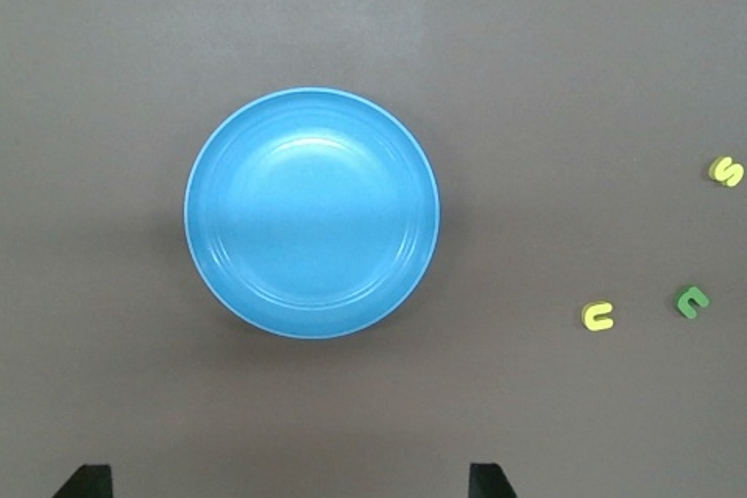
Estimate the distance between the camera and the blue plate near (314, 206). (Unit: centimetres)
Around 48.1 cm
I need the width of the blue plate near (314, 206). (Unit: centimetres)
Around 19.5 cm
